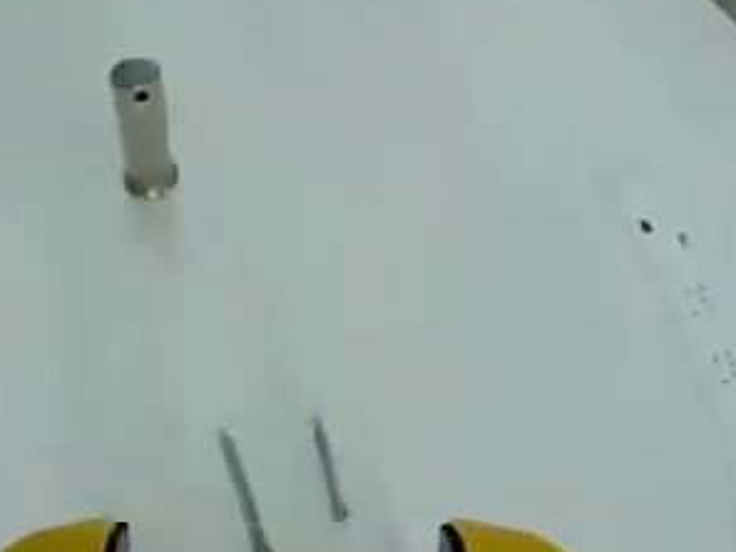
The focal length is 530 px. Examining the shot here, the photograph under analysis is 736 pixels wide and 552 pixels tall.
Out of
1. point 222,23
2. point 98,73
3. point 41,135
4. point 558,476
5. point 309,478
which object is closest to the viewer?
point 309,478

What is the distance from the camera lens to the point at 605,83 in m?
0.366

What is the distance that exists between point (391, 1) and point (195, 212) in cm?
23.6

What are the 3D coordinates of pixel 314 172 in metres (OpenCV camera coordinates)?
(-0.024, -0.049, 0.247)

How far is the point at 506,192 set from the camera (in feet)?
0.888

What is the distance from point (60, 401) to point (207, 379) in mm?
57

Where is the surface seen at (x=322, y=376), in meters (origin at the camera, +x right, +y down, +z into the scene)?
(-0.017, 0.038, 0.197)

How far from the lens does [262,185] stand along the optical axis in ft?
0.775

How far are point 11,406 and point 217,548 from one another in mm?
94

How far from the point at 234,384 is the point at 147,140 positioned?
0.101 meters

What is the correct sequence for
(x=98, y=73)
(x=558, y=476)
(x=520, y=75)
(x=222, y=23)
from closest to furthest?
(x=558, y=476)
(x=98, y=73)
(x=222, y=23)
(x=520, y=75)

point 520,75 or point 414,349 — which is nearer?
point 414,349

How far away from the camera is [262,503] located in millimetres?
168

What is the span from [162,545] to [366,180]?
7.17 inches

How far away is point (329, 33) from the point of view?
31.0 cm

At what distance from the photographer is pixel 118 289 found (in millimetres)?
194

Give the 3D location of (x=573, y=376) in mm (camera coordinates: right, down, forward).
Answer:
(94, 44, 225)

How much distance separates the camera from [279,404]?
0.615ft

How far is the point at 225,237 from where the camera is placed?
0.217 meters

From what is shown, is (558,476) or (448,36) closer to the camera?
(558,476)

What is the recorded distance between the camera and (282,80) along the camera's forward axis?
0.276m

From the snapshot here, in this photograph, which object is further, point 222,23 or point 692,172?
point 692,172

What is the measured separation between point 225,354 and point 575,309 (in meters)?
0.164
